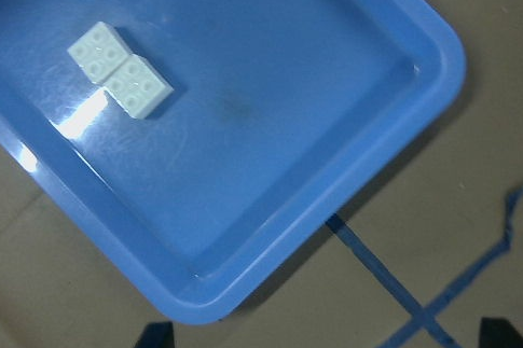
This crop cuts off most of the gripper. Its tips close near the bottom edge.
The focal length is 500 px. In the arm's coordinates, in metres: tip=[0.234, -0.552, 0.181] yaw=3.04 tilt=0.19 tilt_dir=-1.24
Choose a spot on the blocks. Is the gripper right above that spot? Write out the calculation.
Blocks: at (99, 52)
Spot straight below the gripper: (328, 249)
Error right in the picture ≈ -0.154 m
Error up in the picture ≈ 0.140 m
Picture right, in the arm's axes = (cos(yaw), sin(yaw)) = (cos(3.04), sin(3.04)) = (-0.995, 0.101)
Picture up, in the arm's axes = (-sin(yaw), cos(yaw)) = (-0.101, -0.995)
Move = error right · picture right + error up · picture up = -0.154 · (-0.995, 0.101) + 0.140 · (-0.101, -0.995) = (0.139, -0.155) m
New position = tip + move = (0.234, -0.552) + (0.139, -0.155) = (0.373, -0.707) m
Distance to move = √(0.139² + (-0.155)²) = 0.208 m
Lined up (within 0.02 m)? 0.208 ≥ 0.02, so no
